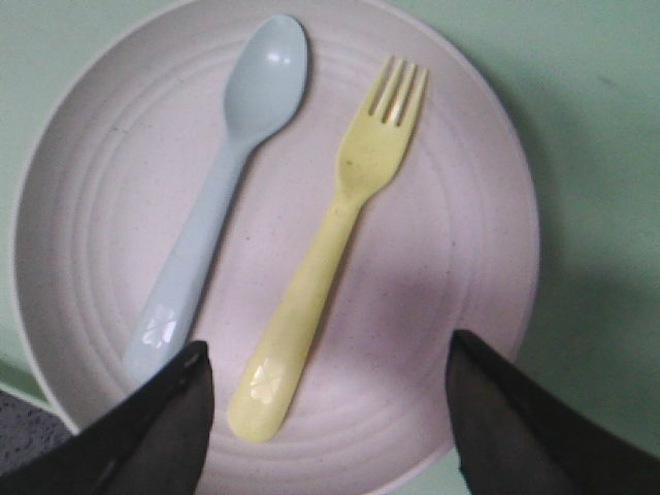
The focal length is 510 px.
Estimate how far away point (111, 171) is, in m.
0.22
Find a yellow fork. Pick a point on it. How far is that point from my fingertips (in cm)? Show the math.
Where the fingertips would meet: at (339, 374), depth ≈ 11.7 cm
Yellow fork: at (376, 138), depth ≈ 20.7 cm
Forward = object depth - fingertip depth = 20.7 - 11.7 = 9.0 cm
Right of the fingertips ≈ 1.7 cm
Down from the fingertips ≈ -7.1 cm
Distance = sqrt(forward^2 + right^2 + down^2) = sqrt(9.0^2 + 1.7^2 + (-7.1)^2) = 11.6 cm
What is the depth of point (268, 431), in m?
0.20
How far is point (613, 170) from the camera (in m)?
0.20
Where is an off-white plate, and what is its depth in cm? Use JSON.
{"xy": [443, 258], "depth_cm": 20.2}
